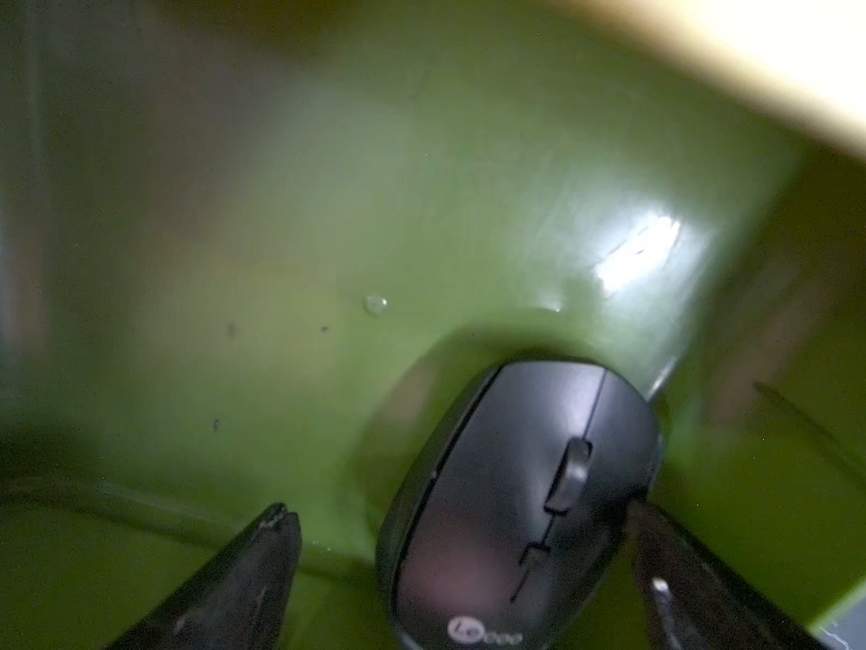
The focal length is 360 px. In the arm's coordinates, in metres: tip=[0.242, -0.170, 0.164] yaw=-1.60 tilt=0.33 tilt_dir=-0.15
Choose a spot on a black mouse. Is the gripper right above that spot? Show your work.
Black mouse: at (523, 494)
Going straight down, the gripper lands at: (458, 524)
Gap right in the picture ≈ 0.017 m
Gap up in the picture ≈ 0.009 m
Picture right, in the arm's axes = (cos(yaw), sin(yaw)) = (cos(-1.60), sin(-1.60)) = (-0.029, -1.000)
Picture up, in the arm's axes = (-sin(yaw), cos(yaw)) = (1.000, -0.029)
Move = gap right × picture right + gap up × picture up = 0.017 × (-0.029, -1.000) + 0.009 × (1.000, -0.029) = (0.009, -0.017) m
Target = tip + move = (0.242, -0.170) + (0.009, -0.017) = (0.251, -0.187) m
Length of the move = √(0.009² + (-0.017)²) = 0.019 m
Lined up (within 0.02 m)? 0.019 < 0.02, so yes
